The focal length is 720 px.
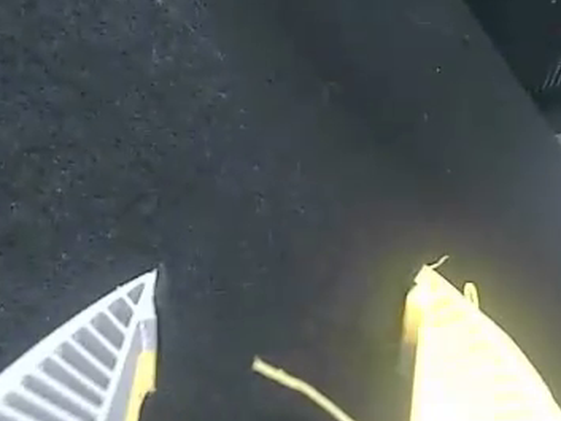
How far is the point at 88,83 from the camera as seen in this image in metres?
0.22

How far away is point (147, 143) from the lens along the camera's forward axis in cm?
22.9

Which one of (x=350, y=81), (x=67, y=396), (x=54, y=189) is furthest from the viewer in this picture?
(x=350, y=81)

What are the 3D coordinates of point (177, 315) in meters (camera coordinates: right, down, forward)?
(-0.030, 0.031, 0.212)

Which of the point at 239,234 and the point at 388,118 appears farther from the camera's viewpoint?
the point at 388,118

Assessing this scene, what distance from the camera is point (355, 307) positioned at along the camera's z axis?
0.26 metres

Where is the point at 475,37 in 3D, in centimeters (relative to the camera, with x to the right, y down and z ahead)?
(10.8, -9.6, 40.3)

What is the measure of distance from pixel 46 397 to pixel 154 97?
0.16 meters

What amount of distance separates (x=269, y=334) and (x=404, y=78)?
0.16 metres

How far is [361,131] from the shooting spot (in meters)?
0.30

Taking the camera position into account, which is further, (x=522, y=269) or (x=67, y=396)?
(x=522, y=269)

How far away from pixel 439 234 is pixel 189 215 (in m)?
0.12

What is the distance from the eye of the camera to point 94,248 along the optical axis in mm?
203

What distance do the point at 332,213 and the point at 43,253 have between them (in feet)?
0.38

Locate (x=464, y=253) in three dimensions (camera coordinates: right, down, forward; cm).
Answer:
(7.9, 1.8, 31.4)

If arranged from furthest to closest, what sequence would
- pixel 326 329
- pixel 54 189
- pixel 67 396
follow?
pixel 326 329 > pixel 54 189 > pixel 67 396

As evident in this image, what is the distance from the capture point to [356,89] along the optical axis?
0.31 meters

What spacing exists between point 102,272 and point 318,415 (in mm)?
83

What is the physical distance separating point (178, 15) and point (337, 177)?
86mm

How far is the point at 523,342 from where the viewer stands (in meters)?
0.32

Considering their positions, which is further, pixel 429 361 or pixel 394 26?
pixel 394 26

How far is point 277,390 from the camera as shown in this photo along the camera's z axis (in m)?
0.22

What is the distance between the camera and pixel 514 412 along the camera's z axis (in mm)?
98
